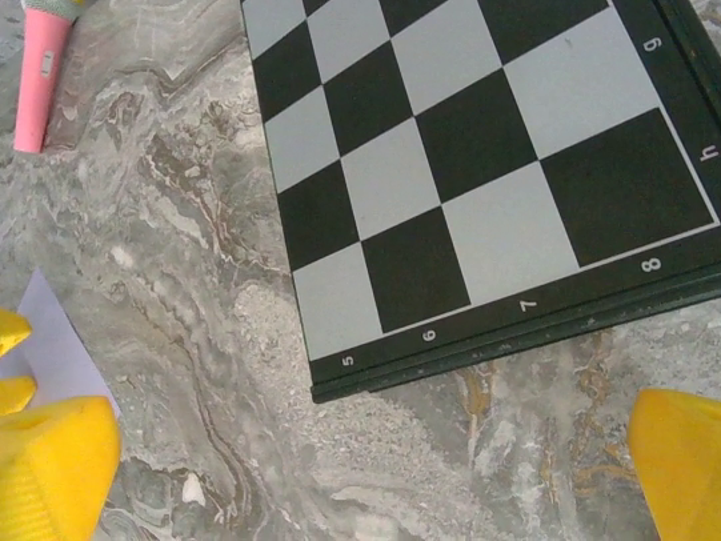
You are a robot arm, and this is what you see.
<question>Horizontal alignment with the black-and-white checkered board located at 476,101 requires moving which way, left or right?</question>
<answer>Right.</answer>
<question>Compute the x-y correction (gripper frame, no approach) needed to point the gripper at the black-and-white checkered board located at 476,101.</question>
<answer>Right by 4.0 cm; up by 2.9 cm.</answer>
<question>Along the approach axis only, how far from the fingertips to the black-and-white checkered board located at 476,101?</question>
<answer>12.8 cm.</answer>
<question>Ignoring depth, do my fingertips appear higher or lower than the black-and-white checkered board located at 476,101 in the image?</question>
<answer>Lower.</answer>
